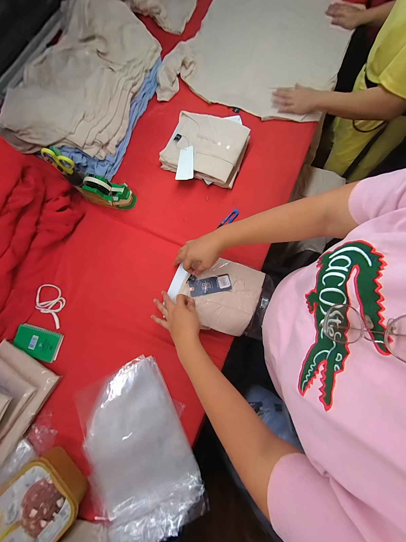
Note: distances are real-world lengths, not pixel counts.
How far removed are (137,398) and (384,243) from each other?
2.053ft

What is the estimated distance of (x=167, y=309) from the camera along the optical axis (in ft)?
1.704

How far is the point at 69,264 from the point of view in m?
0.625

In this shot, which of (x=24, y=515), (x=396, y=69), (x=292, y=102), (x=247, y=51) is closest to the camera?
(x=24, y=515)

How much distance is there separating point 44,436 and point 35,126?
0.880 meters

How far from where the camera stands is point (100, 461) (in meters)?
0.507

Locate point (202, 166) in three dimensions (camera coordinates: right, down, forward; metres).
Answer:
(-0.003, -0.337, 0.614)

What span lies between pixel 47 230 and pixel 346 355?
754mm

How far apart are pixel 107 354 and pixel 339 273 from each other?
0.593 meters

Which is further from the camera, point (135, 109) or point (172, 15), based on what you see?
point (172, 15)

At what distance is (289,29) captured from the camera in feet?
2.631

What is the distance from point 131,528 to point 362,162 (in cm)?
146.2

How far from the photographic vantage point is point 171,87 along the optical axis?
0.735 metres

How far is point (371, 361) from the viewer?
0.628 ft

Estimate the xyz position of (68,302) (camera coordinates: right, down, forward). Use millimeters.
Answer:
(-424, 99, 602)

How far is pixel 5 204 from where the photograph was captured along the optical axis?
1.503 ft

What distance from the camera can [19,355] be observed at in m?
0.547

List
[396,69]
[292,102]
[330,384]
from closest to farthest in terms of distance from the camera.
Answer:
[330,384]
[396,69]
[292,102]

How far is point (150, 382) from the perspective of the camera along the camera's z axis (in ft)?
1.757

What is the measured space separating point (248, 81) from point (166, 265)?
2.519 ft

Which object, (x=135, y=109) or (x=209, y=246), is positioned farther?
(x=135, y=109)

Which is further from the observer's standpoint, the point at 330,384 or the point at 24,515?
the point at 24,515

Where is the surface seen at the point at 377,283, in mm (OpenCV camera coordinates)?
(180, 13, 197)
